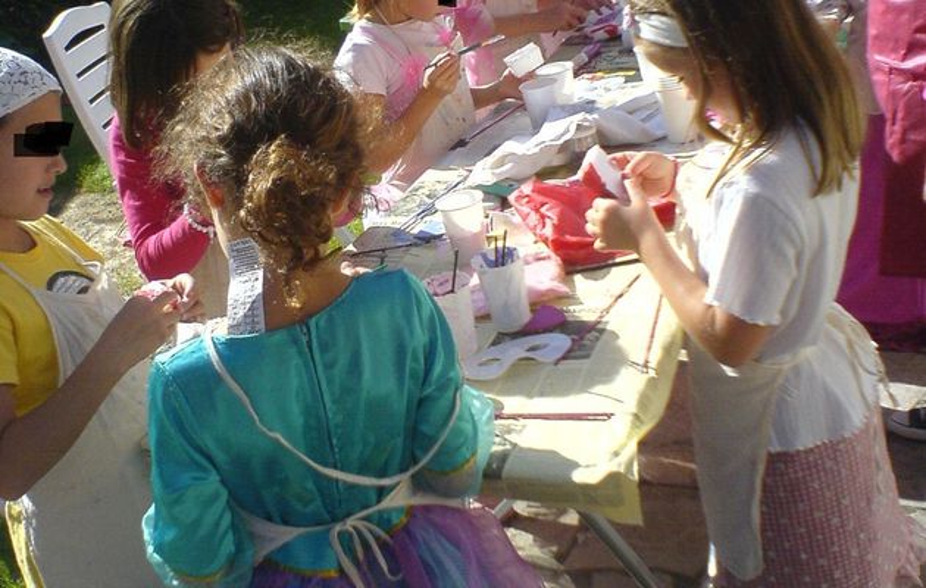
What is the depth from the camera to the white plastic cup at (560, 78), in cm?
305.3
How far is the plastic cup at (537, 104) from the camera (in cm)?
297.7
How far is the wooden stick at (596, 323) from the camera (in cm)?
193.7
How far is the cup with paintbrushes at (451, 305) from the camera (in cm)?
189.0
